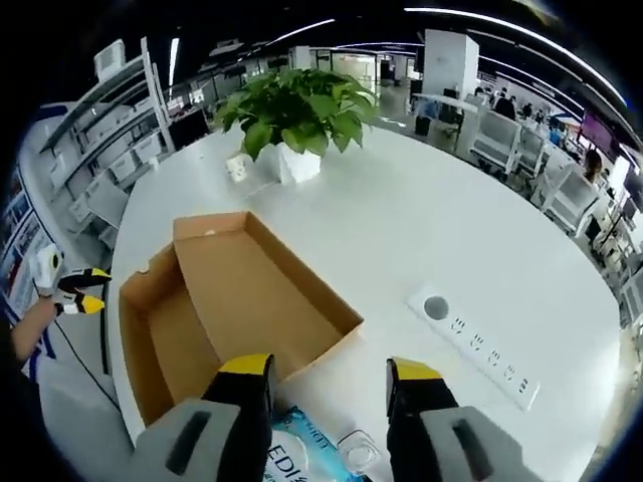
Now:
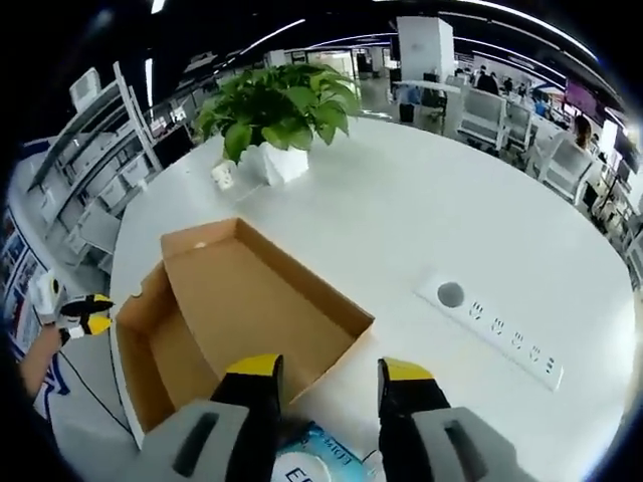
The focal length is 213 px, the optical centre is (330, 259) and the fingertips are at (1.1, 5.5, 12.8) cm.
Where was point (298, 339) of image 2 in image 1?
[292, 330]
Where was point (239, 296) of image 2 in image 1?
[243, 285]
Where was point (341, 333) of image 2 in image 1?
[331, 330]
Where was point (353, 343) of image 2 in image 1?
[341, 340]
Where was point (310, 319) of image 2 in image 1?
[305, 314]
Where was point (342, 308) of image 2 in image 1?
[335, 307]
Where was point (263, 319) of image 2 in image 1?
[263, 308]
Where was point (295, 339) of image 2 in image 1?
[289, 330]
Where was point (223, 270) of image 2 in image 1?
[230, 259]
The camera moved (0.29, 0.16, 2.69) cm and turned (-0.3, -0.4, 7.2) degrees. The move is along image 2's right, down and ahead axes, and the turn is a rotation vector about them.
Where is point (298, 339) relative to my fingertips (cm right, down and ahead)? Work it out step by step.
Same point in image 1: (292, 330)
Lens distortion: small
Without the rotation = (292, 330) rotated by (0.3, 0.4, -7.2) degrees = (303, 333)
Disparity in y = 333 - 339 = -6 px, too small to triangulate
Depth ~ 22.6 cm
Right of the camera ~ -3.6 cm
Down from the camera ~ 9.0 cm
Offset = (right, down, depth) - fingertips = (-3.6, 9.0, 22.6) - (1.1, 5.5, 12.8) = (-4.7, 3.5, 9.8) cm
Between the fingers? no
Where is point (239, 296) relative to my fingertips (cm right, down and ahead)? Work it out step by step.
Same point in image 1: (243, 285)
Lens distortion: too large to triangulate
Depth ~ 25.4 cm
Right of the camera ~ -11.8 cm
Down from the camera ~ 4.8 cm
Offset = (right, down, depth) - fingertips = (-11.8, 4.8, 25.4) - (1.1, 5.5, 12.8) = (-12.9, -0.7, 12.6) cm
Between the fingers? no
